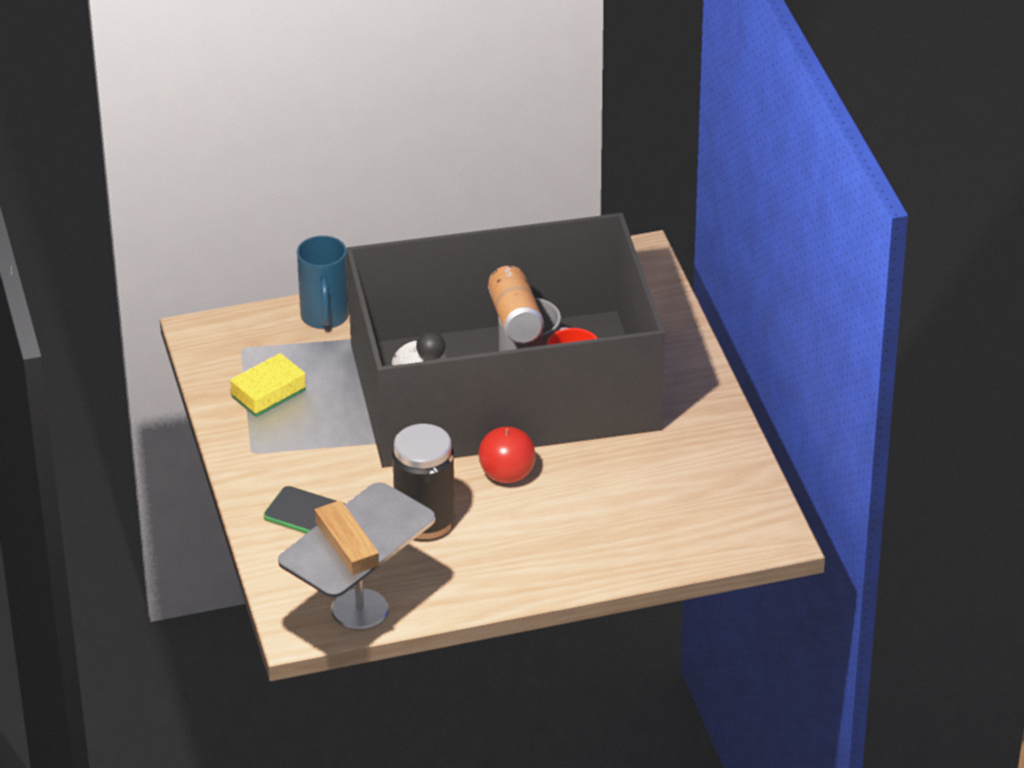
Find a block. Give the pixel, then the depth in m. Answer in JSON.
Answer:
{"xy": [347, 537], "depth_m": 4.509}

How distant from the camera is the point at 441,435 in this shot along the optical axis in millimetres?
4671

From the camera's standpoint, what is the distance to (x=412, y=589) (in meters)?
4.659

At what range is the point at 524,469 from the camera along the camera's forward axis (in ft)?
15.677

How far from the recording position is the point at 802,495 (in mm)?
4946

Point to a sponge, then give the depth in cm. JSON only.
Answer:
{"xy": [268, 385], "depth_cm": 491.2}

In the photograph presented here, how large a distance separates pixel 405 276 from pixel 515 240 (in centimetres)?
15.7

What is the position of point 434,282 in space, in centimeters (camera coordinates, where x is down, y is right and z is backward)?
(-13.8, -10.5, -497.8)

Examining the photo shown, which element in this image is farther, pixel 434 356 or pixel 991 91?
pixel 991 91

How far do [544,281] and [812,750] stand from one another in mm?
765

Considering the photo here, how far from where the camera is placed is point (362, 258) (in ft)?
16.163

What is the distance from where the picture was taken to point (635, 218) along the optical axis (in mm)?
6712

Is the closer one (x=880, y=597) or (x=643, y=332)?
(x=643, y=332)

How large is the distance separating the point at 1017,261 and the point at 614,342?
6.579 ft

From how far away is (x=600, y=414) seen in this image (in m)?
4.847

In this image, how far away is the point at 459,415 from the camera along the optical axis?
4.801 m

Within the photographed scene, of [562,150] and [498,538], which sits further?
[562,150]

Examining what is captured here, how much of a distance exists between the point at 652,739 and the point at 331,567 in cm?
133.1

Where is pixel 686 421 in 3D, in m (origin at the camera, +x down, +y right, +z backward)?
(0.050, 0.234, -4.902)
